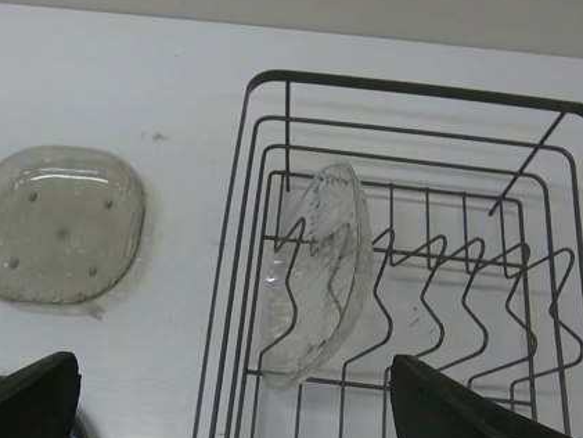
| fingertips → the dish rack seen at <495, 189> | 41 cm. |
